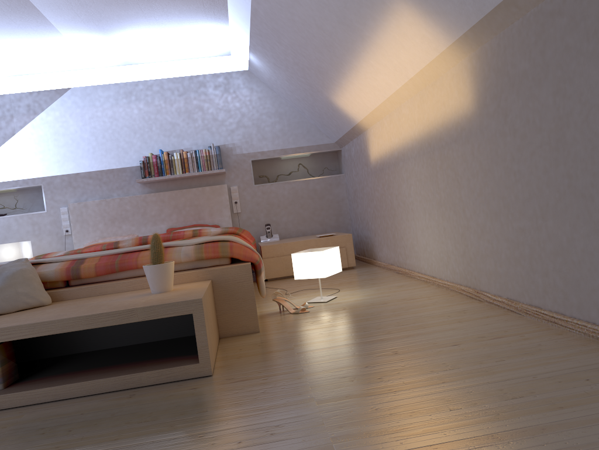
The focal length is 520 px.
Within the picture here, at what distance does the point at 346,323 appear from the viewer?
261 centimetres

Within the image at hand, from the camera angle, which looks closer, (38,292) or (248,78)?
(38,292)

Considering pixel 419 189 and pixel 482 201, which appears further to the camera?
pixel 419 189

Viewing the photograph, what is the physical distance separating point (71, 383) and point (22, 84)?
450 centimetres

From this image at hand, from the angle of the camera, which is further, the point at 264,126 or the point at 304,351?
the point at 264,126

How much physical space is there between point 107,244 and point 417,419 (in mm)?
3666

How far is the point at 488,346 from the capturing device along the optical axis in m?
1.93

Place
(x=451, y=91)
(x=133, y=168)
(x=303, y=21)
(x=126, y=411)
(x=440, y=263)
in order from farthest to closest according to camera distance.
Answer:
(x=133, y=168) → (x=303, y=21) → (x=440, y=263) → (x=451, y=91) → (x=126, y=411)

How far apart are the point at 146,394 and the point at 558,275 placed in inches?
64.7

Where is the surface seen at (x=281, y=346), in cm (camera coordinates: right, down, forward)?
(-8, 55, 233)

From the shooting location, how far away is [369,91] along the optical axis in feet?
12.5

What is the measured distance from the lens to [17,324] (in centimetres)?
196

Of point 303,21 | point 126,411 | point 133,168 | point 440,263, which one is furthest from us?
point 133,168

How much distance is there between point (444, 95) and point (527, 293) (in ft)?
3.91

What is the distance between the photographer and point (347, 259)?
4.85 meters

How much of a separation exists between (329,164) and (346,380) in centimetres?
450

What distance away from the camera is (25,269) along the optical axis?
2508 millimetres

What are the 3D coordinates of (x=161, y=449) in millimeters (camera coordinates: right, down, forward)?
(-373, 605, 1398)

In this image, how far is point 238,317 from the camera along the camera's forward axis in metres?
2.67

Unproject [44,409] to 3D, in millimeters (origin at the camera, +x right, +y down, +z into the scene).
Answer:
(-919, 666, 1871)

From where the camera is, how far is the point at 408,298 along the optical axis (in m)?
3.06

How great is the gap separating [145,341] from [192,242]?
1.95 feet

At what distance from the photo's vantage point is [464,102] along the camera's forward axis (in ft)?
8.70
